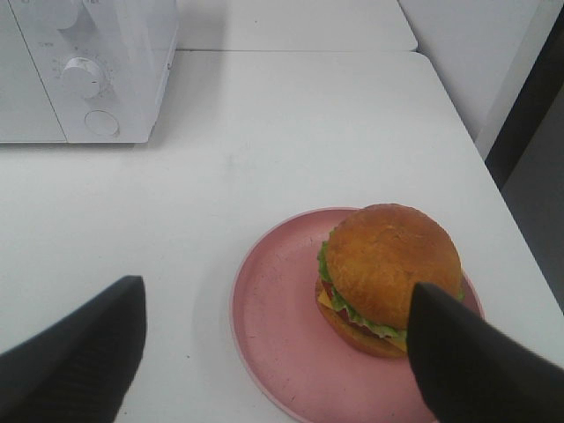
How far is it, along the gripper's heading, from the fingertips to the burger at pixel (388, 274)? Use inches. Tell me briefly.

6.5 in more.

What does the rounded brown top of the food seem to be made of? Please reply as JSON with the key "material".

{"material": "bread"}

The burger at pixel (388, 274) sits on which side of the fingers, left or right? Answer in a sentence.

It's right for the burger at pixel (388, 274).

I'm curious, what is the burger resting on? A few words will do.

On a pink plate

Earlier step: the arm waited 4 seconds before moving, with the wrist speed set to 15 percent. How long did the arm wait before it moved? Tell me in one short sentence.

The arm waited 4 seconds before moving.

For the fingers to point straight at the pink plate at pixel (274, 326), how much horizontal and vertical travel is needed? Use inches. Answer in a sentence.

Move 0.1 in to the left and 6.5 in down.

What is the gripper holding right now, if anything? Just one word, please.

Nothing

